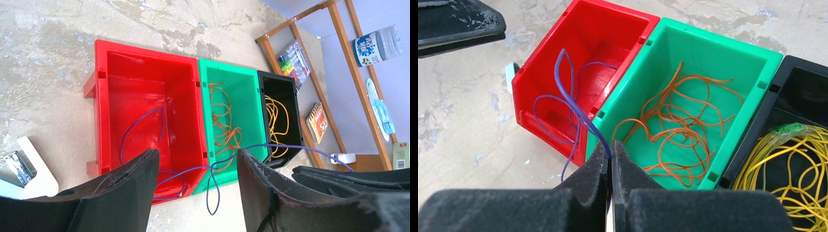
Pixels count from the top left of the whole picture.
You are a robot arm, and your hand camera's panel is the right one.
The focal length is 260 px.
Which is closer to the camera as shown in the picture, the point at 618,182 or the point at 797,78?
the point at 618,182

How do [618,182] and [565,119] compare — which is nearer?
[618,182]

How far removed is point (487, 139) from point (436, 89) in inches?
6.63

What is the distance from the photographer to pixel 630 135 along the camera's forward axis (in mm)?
306

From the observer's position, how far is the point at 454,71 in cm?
44.7

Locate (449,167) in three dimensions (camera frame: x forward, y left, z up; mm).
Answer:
(369, 261, -77)

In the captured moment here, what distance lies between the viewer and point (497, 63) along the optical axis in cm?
42.5

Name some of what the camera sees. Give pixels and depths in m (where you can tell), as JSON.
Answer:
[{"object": "green bin", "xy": [711, 60], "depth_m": 0.274}, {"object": "orange cables", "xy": [670, 127]}, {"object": "black bin", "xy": [817, 90], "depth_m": 0.225}, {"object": "yellow cables", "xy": [811, 167]}, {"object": "red bin", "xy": [606, 32], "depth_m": 0.349}, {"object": "table", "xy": [446, 120], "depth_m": 0.406}]

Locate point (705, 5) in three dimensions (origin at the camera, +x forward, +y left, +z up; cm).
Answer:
(36.1, -11.4, 15.4)

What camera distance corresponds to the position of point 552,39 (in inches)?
12.09

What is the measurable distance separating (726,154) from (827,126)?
0.133m

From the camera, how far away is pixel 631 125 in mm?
296

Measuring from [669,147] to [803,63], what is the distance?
146 mm

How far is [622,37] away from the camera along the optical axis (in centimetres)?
33.5

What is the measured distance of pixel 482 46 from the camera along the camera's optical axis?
0.451m

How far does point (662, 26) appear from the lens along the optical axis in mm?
266

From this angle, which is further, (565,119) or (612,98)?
(565,119)

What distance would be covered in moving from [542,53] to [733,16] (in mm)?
251
